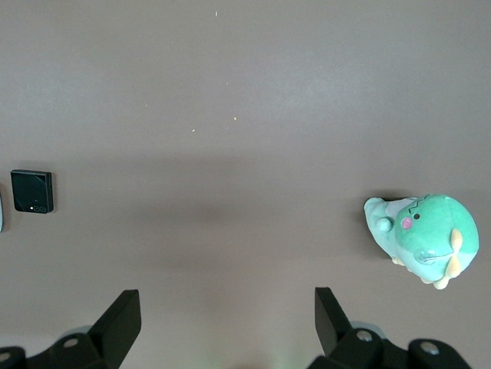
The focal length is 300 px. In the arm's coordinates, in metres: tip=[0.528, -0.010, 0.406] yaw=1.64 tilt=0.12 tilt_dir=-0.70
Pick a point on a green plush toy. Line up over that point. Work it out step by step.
Green plush toy: pixel (428, 234)
Going straight down, the gripper lands at: (257, 174)
Error right in the picture ≈ 0.238 m
Error up in the picture ≈ -0.055 m
Picture right, in the arm's axes = (cos(yaw), sin(yaw)) = (cos(1.64), sin(1.64)) = (-0.069, 0.998)
Picture up, in the arm's axes = (-sin(yaw), cos(yaw)) = (-0.998, -0.069)
Move = error right * picture right + error up * picture up = 0.238 * (-0.069, 0.998) + (-0.055) * (-0.998, -0.069) = (0.038, 0.241) m
Target = tip + move = (0.528, -0.010) + (0.038, 0.241) = (0.566, 0.231) m
Distance to move = sqrt(0.038^2 + 0.241^2) = 0.244 m
Lined up before moving (within 0.02 m)? 0.244 >= 0.02, so no
